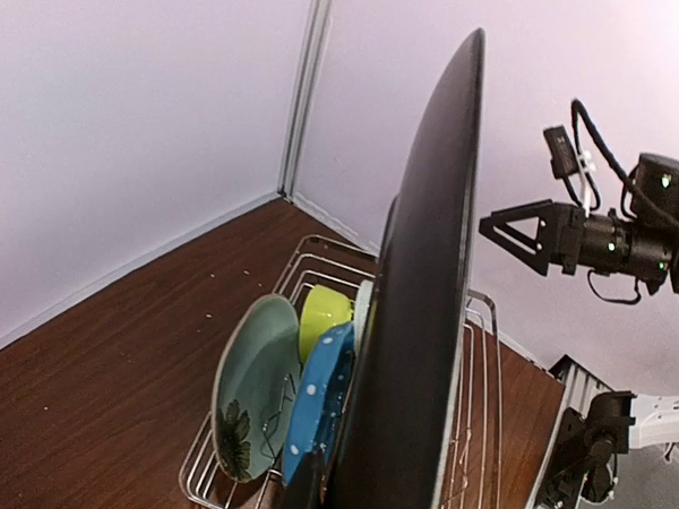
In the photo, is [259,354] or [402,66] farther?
[402,66]

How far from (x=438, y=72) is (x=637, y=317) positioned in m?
0.54

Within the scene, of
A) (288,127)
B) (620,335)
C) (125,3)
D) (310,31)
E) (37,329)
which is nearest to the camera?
(125,3)

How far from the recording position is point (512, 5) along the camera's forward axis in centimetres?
45.0

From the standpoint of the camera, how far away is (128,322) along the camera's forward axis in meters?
0.50

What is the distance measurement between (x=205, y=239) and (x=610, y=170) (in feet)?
2.27

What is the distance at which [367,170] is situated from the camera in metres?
0.74

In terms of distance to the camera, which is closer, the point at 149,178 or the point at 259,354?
the point at 259,354

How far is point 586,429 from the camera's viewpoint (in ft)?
1.30

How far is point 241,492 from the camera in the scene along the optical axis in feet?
1.20

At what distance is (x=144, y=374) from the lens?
0.45m

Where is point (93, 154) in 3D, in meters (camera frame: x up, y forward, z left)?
(0.144, 0.447, 0.344)

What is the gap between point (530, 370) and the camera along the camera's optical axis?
0.60m

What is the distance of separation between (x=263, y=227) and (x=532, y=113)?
52.7 cm

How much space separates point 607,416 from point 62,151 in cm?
80.2

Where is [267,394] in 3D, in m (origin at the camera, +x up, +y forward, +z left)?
(-0.150, 0.387, 0.078)

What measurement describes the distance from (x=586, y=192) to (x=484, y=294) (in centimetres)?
40.8

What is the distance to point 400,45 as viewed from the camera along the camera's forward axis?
589mm

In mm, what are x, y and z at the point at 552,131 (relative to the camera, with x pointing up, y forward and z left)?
(125, 326, -211)

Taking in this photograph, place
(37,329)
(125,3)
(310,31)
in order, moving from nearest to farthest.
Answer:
(125,3) < (37,329) < (310,31)

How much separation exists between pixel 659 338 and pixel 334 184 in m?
0.72

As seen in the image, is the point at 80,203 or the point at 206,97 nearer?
the point at 80,203

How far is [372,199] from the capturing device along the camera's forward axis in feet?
2.51
